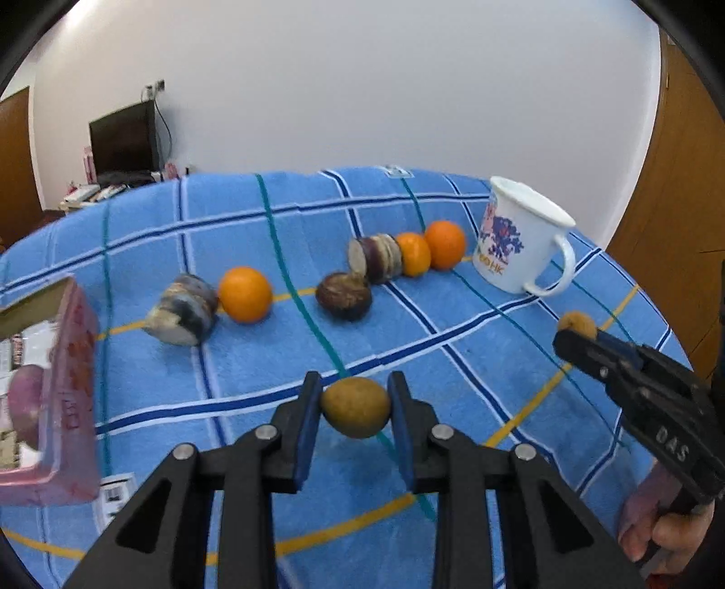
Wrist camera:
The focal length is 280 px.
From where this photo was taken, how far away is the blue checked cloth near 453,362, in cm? 18.0 centimeters
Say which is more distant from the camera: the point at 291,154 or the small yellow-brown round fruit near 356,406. The point at 291,154
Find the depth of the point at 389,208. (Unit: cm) 26.7 centimeters
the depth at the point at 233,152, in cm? 112.2 centimeters
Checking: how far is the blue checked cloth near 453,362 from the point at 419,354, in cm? 2.5 centimeters
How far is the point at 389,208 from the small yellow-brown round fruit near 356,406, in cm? 22.0 centimeters
